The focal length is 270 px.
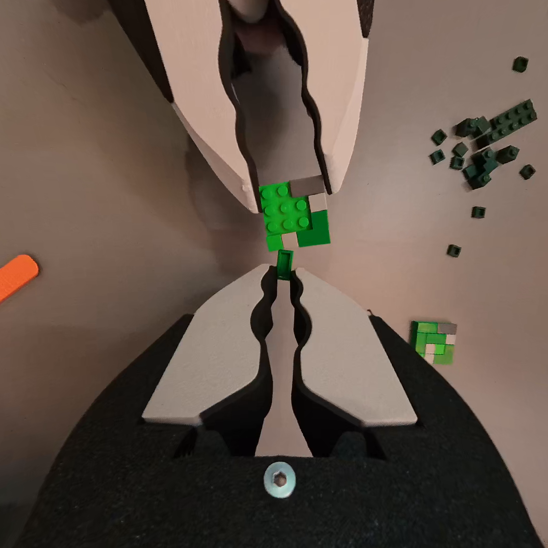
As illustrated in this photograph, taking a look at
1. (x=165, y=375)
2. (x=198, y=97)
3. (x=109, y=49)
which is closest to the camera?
(x=165, y=375)

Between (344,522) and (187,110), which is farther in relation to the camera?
(187,110)

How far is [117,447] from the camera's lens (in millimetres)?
56

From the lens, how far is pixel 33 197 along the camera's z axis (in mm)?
187

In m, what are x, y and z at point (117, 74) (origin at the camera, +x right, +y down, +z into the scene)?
(-0.100, -0.127, 0.189)

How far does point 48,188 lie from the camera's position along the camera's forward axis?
0.188 m

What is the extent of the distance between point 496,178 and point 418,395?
22.1cm

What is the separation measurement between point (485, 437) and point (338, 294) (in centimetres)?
6.0

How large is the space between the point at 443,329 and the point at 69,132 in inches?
11.56

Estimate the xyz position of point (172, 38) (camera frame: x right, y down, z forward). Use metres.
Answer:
(-0.038, -0.087, 0.110)

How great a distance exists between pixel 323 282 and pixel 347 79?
0.079 meters

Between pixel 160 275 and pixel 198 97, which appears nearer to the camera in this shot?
pixel 198 97

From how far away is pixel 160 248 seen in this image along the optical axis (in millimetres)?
194

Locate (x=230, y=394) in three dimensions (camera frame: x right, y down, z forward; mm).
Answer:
(-11, 30, 67)

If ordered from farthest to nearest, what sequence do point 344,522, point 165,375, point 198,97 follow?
1. point 198,97
2. point 165,375
3. point 344,522

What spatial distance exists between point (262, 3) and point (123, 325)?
0.646 feet

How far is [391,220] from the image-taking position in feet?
0.671

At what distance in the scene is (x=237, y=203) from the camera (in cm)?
19.6

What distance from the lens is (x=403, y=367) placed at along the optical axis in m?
0.073

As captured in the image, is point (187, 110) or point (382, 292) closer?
point (187, 110)

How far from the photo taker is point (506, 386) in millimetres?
215

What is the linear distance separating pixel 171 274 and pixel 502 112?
0.890 ft

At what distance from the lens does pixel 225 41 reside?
11.3 centimetres
